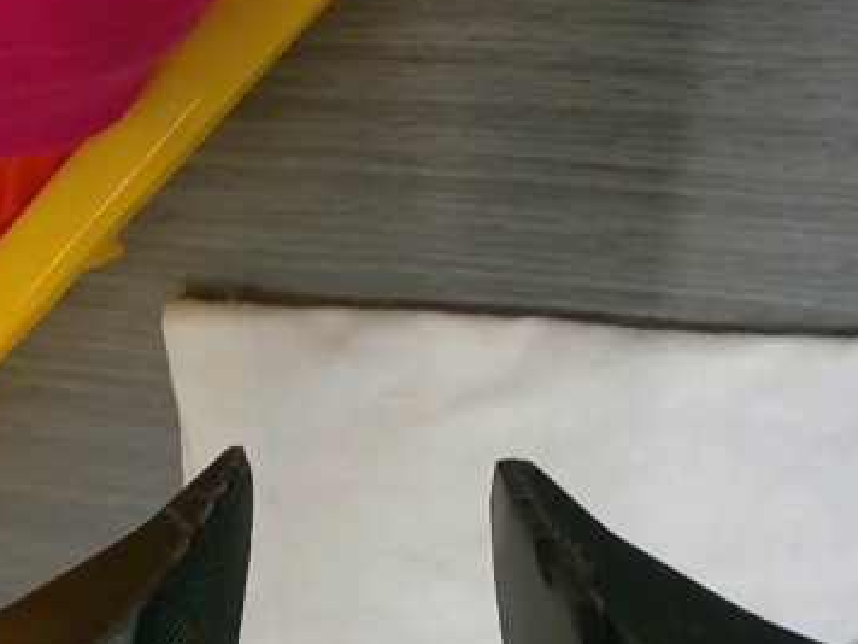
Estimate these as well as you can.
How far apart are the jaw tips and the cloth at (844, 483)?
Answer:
around 11.6 cm
